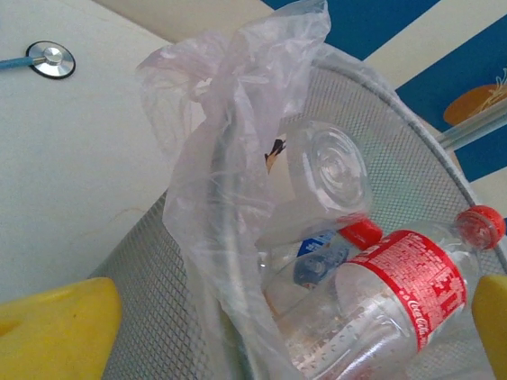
horizontal and vertical TCP correction for the bag seen at (x=225, y=156): Left: 2.1 cm / up: 2.7 cm
lateral correction for the red-labelled bottle seen at (x=406, y=289): Right
fingertip approach distance the bag seen at (x=225, y=156): 3.0 cm
end effector to the red-labelled bottle seen at (x=406, y=289) axial: 6.9 cm
